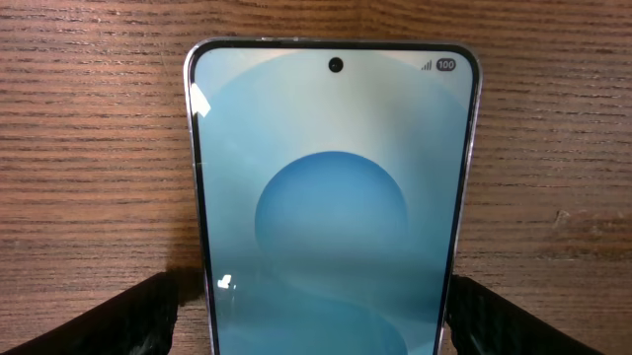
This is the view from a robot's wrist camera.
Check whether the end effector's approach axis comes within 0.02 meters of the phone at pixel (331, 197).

no

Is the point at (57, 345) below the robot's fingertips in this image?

yes

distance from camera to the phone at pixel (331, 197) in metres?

0.084

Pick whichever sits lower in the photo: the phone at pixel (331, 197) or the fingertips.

the fingertips

